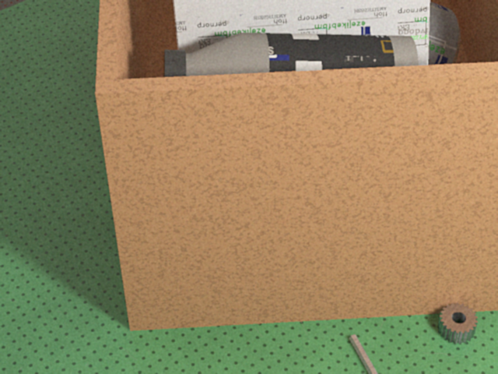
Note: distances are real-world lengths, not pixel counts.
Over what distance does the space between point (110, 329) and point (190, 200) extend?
144 mm

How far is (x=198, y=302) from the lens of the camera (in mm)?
726

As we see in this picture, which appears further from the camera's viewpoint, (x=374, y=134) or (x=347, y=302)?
(x=347, y=302)

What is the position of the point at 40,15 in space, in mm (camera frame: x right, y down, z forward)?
(-191, -156, 983)

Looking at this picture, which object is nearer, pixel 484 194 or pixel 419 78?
pixel 419 78

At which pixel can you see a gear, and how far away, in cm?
(457,323), 73.0 cm

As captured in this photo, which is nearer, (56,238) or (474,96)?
(474,96)

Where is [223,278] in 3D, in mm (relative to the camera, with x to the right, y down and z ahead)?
(-17, 60, 709)

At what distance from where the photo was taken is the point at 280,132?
0.61 meters

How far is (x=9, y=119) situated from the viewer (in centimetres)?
89.0

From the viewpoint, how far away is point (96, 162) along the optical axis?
85.5 centimetres

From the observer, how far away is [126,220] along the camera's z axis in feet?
2.17

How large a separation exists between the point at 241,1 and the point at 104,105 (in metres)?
0.14

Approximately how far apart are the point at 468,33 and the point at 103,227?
358 mm

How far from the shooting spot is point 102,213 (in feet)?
2.69

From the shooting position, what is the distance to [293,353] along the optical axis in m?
0.73

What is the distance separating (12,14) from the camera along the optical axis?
38.77 inches

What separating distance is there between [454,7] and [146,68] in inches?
11.16
